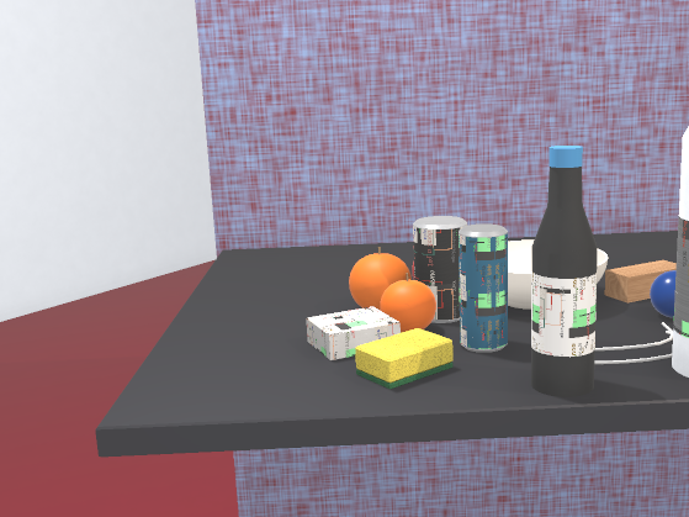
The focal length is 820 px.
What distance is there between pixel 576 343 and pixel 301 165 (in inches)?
30.41

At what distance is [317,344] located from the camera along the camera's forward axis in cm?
92.7

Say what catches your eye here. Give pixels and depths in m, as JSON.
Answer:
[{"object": "can", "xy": [439, 262], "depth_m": 0.980}, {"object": "block", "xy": [635, 280], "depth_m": 1.041}]

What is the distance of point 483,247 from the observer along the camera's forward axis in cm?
86.3

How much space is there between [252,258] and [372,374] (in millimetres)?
605

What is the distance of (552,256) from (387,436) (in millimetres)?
223

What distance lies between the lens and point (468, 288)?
0.881 meters

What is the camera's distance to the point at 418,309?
3.085 feet

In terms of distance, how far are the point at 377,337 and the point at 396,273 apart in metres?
0.135

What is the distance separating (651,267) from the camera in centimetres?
107.8

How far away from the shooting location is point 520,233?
1.452 metres

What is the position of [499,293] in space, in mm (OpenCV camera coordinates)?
(167, 37, 878)

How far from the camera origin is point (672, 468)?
1553 millimetres

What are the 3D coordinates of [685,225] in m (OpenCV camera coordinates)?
(0.326, -0.032, 0.774)

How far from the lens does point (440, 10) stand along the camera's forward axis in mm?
1366
